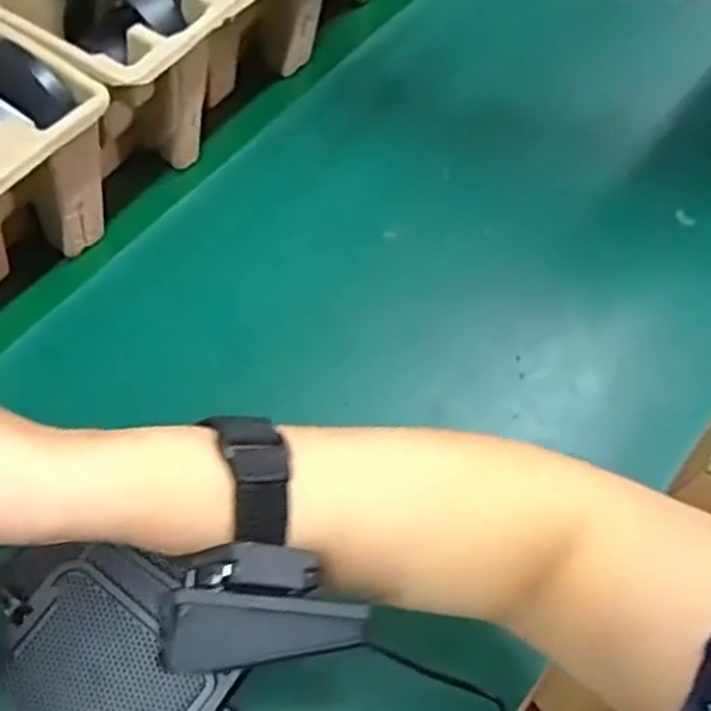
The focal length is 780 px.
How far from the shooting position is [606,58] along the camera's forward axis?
665 mm

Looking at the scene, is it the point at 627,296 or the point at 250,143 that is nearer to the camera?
the point at 627,296

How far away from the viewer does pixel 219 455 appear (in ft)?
0.87

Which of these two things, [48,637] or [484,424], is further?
[484,424]

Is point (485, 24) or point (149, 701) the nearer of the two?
point (149, 701)

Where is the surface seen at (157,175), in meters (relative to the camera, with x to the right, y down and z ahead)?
(-0.147, -0.127, 0.575)

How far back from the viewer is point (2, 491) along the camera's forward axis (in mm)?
229

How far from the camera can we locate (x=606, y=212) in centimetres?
57.6

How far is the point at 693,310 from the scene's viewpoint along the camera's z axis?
0.52m

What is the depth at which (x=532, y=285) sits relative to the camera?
0.54 meters

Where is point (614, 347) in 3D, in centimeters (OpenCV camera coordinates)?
(14.5, 0.0, 50.5)

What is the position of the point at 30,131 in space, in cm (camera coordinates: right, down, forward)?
(-17.6, -11.9, 41.7)

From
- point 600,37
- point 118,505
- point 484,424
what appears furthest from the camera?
point 600,37

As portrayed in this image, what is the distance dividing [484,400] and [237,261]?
17.4 cm

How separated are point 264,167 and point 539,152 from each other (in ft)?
0.63

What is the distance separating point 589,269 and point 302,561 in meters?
0.34

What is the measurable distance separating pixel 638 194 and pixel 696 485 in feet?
0.80

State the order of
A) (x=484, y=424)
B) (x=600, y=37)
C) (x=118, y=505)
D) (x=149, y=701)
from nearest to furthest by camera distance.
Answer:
1. (x=118, y=505)
2. (x=149, y=701)
3. (x=484, y=424)
4. (x=600, y=37)

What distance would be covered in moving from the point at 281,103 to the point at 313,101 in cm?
2.4

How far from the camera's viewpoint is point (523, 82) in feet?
2.16

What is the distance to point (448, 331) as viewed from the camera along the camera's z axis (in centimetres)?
51.1

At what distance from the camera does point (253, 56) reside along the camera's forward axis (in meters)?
0.61

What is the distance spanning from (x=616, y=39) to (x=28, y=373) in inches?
19.72
